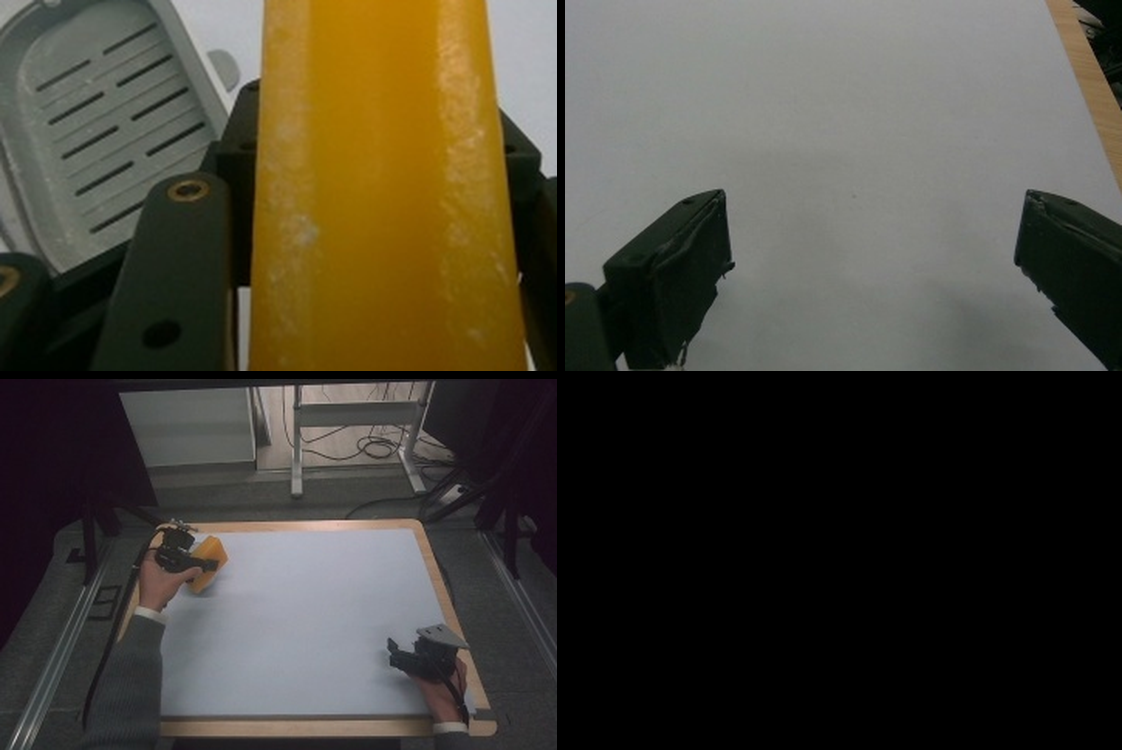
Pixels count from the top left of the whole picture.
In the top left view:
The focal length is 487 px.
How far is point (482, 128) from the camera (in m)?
0.07
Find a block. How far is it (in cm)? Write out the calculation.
Pixel: (378, 103)
Endpoints: (260, 127), (499, 127)
Size in pixels = 499 - 260 = 239 px
Physical size ≈ 3.7 cm
Depth = focal length × physical size / size in pixels = 487 × 3.7 / 239 = 7.5 cm
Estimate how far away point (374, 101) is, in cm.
7.3
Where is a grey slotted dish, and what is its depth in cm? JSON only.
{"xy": [95, 99], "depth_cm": 19.4}
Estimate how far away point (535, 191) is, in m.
0.08
